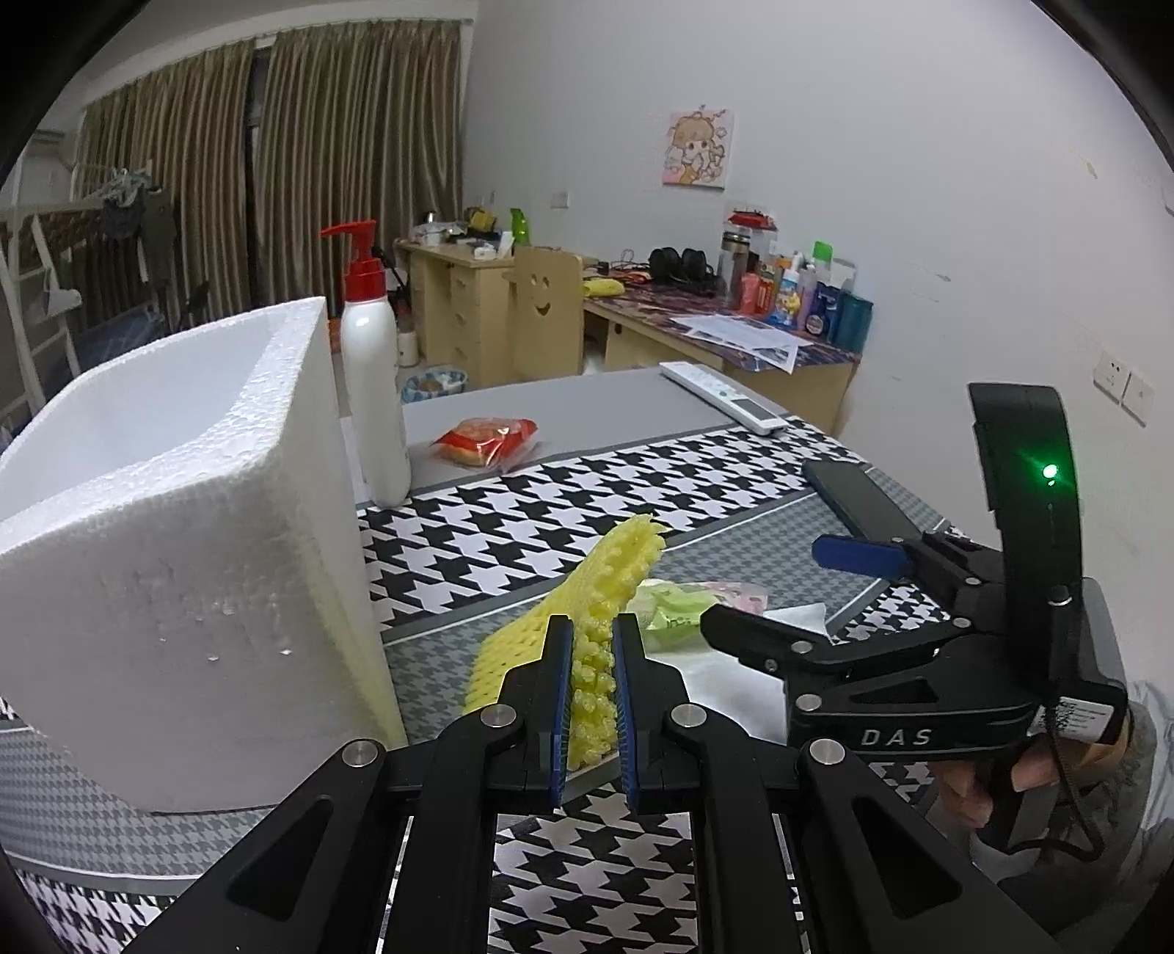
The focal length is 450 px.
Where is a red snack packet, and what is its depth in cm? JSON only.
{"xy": [478, 442], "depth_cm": 35.0}
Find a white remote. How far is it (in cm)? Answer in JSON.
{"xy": [695, 379], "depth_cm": 53.0}
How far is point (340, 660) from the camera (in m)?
0.10
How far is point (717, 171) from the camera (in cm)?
111.2
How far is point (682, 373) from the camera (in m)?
0.54
